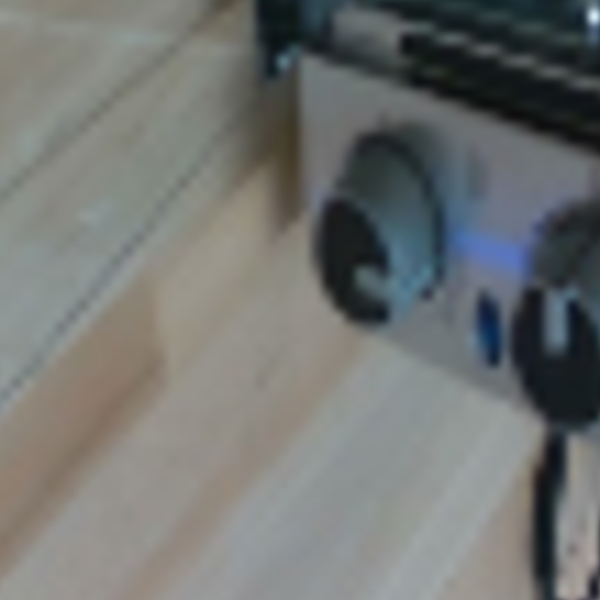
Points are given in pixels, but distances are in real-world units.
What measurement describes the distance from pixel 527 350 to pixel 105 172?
0.119m

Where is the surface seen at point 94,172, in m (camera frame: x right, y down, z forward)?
(-0.056, -0.026, 0.374)

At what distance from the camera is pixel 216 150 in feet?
1.373

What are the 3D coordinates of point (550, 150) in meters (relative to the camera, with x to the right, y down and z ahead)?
(0.065, -0.030, 0.370)

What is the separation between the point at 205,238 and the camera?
0.425 meters

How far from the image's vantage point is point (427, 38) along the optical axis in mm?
393

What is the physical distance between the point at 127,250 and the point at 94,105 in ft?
0.117

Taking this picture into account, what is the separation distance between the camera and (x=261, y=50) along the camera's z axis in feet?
1.359

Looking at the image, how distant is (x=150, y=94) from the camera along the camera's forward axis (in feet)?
1.272

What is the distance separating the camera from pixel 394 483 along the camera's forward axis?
55.3cm

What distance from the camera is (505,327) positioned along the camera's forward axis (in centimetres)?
39.7

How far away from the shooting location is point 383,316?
0.398 m

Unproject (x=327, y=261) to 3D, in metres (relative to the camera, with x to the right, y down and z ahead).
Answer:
(0.008, -0.009, 0.406)

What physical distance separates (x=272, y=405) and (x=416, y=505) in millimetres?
119

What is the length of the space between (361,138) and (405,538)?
195mm

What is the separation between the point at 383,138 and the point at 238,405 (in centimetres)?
9.2

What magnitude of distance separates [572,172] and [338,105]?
0.077 m

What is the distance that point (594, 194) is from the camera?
366 millimetres
